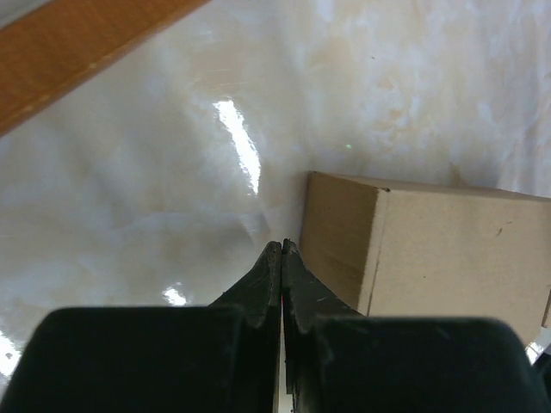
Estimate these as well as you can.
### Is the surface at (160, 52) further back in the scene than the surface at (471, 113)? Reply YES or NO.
NO

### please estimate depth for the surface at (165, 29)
12.9 cm

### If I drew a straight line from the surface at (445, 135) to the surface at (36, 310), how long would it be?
24.0 cm

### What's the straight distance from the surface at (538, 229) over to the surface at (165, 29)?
22.7 cm

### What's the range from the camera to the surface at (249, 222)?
16.3 cm

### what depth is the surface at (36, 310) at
12.7 cm

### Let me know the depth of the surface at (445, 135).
22.1 cm

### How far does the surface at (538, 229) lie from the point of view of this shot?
20.0 cm

